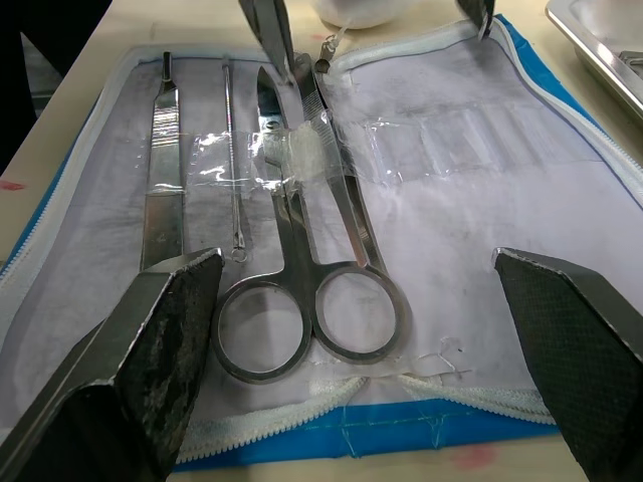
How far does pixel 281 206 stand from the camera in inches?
4.43

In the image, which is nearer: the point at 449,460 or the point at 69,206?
the point at 449,460

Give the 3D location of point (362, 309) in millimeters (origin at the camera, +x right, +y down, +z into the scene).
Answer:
(10, 18, 96)

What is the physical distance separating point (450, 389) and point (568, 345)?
0.025m

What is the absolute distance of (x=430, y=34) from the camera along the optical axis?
0.162 meters

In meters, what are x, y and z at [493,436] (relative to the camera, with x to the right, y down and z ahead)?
(0.035, 0.040, 0.078)

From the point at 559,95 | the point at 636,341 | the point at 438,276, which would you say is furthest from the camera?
the point at 559,95

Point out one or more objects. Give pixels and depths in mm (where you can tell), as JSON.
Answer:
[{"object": "thin wire probe", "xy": [232, 166]}, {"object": "flat steel handle", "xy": [160, 170], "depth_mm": 120}]

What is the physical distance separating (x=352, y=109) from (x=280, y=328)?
0.085 meters

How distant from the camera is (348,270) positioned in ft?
0.332

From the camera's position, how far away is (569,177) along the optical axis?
11.7 centimetres

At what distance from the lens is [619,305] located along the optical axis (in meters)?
0.064

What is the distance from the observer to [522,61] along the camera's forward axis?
0.535ft

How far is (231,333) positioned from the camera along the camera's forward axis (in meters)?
0.091

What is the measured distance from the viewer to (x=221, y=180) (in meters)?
0.119

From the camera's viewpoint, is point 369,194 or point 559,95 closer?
point 369,194

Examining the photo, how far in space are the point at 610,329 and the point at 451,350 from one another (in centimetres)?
3.4
